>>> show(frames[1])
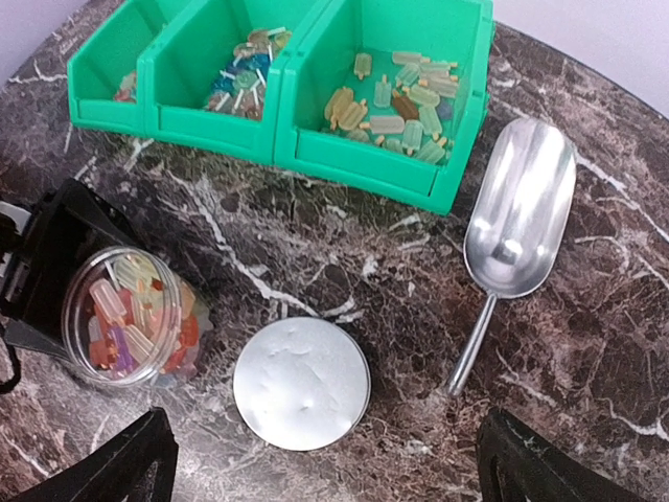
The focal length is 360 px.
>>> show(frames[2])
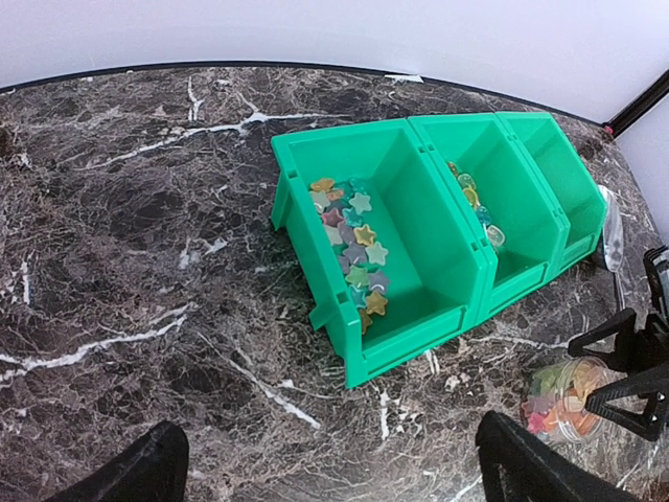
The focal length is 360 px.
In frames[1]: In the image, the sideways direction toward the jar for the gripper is left.
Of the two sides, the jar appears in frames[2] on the right.
